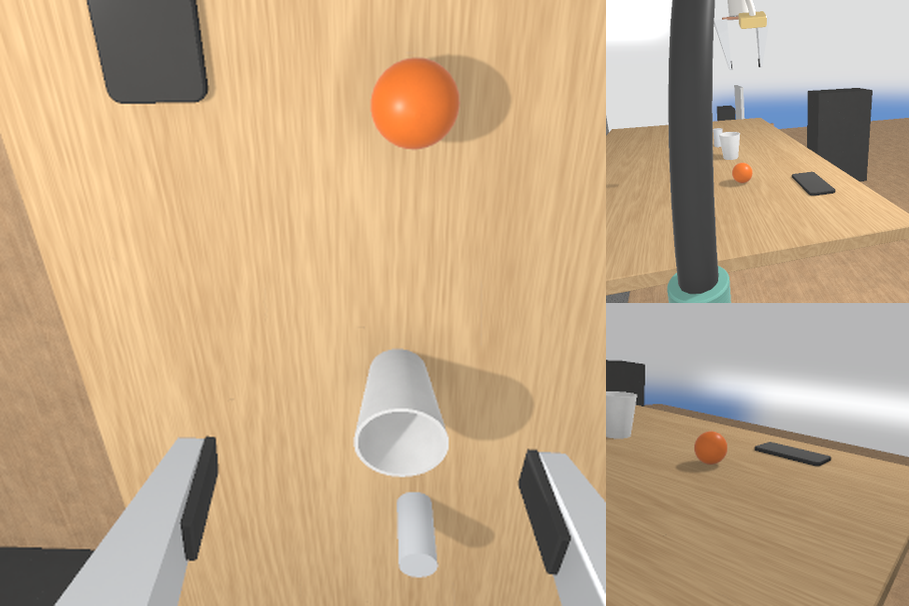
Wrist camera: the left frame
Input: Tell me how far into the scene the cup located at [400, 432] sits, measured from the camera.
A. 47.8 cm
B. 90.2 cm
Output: A
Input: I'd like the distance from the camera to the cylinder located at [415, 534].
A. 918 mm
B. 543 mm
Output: B
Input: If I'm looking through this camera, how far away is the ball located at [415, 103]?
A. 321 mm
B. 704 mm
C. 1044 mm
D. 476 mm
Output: A
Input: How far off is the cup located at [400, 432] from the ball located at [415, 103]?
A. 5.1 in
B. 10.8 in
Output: B
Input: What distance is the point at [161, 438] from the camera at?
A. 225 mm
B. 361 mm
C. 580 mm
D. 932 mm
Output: C
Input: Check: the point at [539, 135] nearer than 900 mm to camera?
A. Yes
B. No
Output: A
